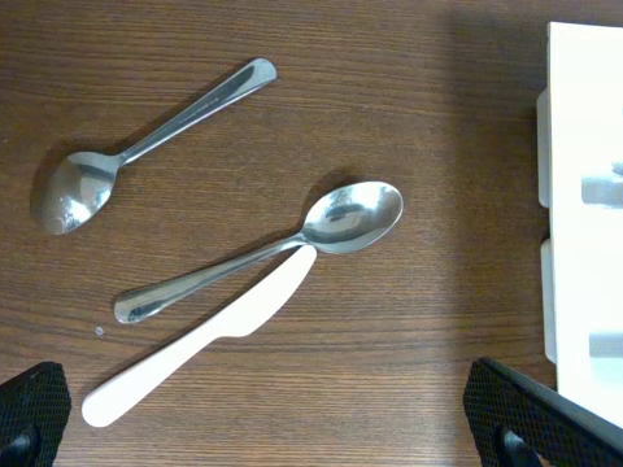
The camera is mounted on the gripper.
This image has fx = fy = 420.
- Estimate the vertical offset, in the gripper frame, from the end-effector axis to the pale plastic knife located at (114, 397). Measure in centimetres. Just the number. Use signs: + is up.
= -13.5
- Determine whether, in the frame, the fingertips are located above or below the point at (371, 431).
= above
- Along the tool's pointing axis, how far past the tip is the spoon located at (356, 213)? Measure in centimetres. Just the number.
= 18.5
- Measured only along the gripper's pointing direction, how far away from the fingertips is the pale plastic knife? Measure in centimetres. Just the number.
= 12.0
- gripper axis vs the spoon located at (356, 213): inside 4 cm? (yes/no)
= no
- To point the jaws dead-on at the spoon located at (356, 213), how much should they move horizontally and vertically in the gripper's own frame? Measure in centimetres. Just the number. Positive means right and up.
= (5.7, -3.8)
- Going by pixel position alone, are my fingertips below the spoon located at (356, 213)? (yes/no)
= yes
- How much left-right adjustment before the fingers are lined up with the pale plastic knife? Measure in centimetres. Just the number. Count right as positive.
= -9.7
